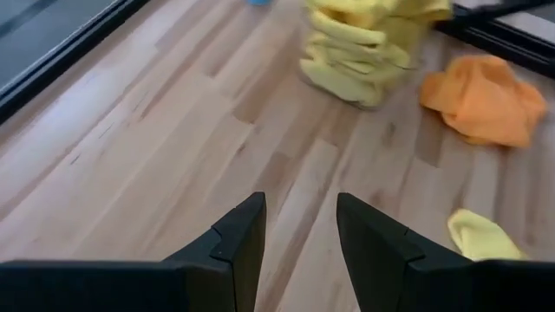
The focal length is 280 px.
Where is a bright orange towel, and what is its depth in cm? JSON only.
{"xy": [492, 107], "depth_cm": 43.1}
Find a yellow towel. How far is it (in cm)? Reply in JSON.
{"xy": [482, 241], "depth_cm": 34.7}
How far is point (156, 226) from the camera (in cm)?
32.5
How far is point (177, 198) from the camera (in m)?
0.343
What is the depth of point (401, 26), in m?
0.398
